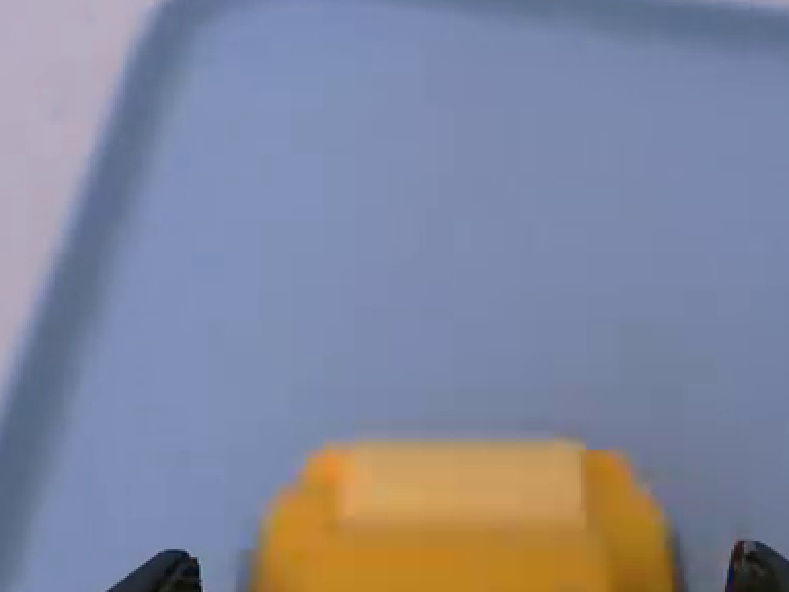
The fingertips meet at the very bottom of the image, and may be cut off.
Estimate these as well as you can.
> Compute the up-down displacement of the blue tray seen at (477, 204) from the gripper's pointing axis in the end effector's frame. Reply in plain English.
Approximately 1.4 centimetres up.
> Quick check: fingertips to the blue tray seen at (477, 204), along the approach axis, how far? Reply in plain English.
About 9.5 centimetres, forward only.
> L/R offset to the blue tray seen at (477, 204) from the tips? Reply in plain English.
Close to 0.3 centimetres right.
